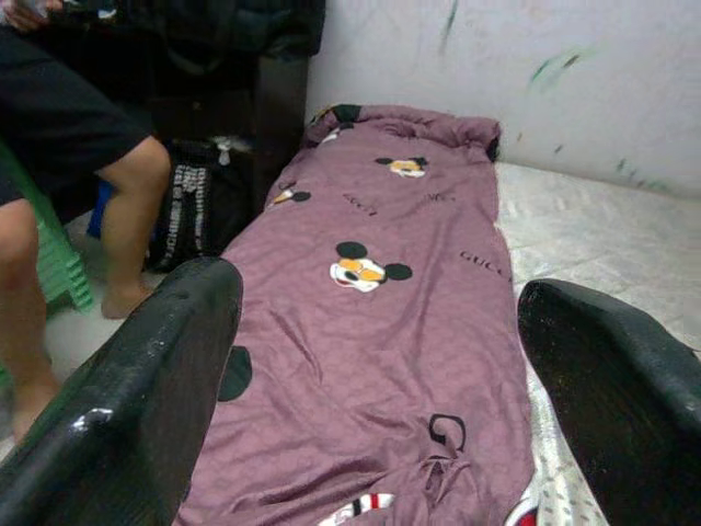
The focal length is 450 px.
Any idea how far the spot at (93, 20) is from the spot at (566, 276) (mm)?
1255

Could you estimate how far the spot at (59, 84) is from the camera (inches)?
33.5

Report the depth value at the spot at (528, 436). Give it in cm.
48.8

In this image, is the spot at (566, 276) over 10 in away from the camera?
Yep.

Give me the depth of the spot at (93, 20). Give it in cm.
110.8

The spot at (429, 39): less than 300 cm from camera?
Yep.

